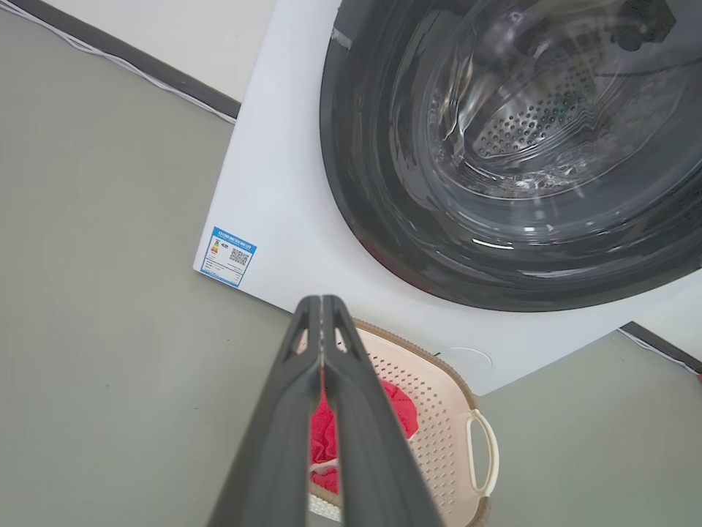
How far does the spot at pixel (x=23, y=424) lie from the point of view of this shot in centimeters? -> 36.1 cm
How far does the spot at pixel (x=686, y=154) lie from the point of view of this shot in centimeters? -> 42.8 cm
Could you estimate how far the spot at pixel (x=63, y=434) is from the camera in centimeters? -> 37.6 cm
